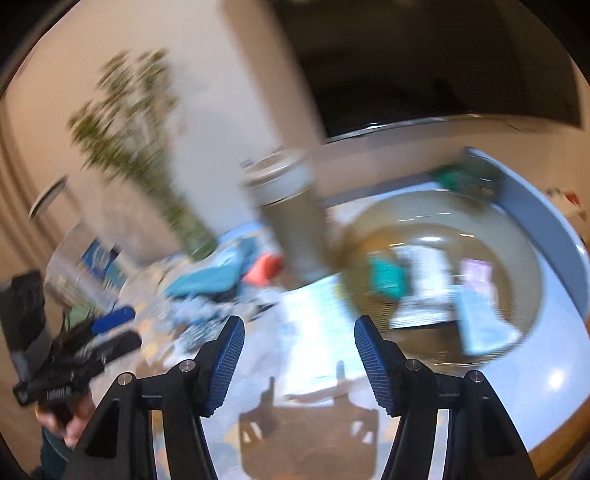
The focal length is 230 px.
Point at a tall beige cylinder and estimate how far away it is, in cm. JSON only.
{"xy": [279, 184], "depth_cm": 20.3}
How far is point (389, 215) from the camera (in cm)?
33.1
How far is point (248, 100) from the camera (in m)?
0.375
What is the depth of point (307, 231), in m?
0.245
